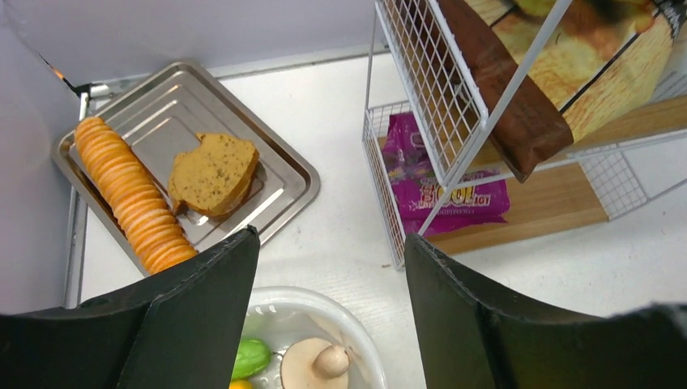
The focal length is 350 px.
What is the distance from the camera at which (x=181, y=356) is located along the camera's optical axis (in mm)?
82

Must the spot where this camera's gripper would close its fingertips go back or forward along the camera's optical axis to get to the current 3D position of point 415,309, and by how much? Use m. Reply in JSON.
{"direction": "back", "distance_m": 0.022}

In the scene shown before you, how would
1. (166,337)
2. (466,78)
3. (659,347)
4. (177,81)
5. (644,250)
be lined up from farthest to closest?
(177,81) > (644,250) > (466,78) > (166,337) > (659,347)

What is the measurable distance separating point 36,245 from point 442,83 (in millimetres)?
537

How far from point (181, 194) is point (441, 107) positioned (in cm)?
35.0

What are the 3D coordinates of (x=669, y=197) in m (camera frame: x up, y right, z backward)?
(0.002, 0.464, -0.490)

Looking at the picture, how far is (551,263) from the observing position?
455 mm

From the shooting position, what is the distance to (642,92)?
7.02 inches

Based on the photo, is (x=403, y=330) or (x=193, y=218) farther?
(x=193, y=218)

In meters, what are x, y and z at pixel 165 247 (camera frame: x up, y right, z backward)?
(-0.060, -0.217, -0.431)

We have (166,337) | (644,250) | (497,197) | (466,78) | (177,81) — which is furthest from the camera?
(177,81)

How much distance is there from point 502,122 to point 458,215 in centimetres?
22.8

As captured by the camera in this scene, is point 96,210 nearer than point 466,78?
No

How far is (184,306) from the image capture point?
8.3 centimetres

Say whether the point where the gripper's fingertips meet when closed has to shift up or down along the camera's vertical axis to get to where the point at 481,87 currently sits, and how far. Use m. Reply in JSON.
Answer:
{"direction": "up", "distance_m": 0.082}

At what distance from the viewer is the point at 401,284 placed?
0.45m

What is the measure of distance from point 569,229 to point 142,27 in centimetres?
67.1

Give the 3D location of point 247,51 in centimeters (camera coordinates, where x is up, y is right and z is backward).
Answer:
(24.9, -15.9, -59.0)

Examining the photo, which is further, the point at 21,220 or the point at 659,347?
the point at 21,220

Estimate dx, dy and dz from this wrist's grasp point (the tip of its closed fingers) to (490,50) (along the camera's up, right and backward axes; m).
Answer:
(0.104, 0.092, -0.054)

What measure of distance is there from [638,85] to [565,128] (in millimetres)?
40

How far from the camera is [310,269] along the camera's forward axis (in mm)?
458

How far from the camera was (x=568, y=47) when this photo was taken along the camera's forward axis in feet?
0.61

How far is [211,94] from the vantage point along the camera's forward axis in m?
0.57

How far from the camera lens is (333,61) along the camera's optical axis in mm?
598

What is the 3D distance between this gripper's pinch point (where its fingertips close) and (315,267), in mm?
319

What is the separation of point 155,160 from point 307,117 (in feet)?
0.78
